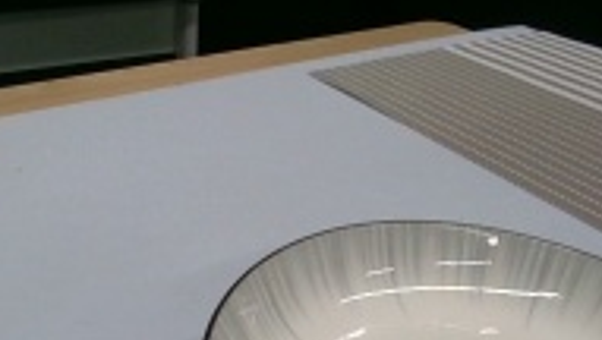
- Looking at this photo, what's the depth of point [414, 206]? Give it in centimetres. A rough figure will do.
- The depth is 38 centimetres.
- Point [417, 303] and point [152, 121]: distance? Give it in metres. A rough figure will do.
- I get 0.24 metres.
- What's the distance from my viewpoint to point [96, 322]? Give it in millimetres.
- Looks like 265 millimetres.
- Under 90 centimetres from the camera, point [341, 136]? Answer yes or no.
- Yes.
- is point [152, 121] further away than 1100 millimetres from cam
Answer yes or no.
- No.
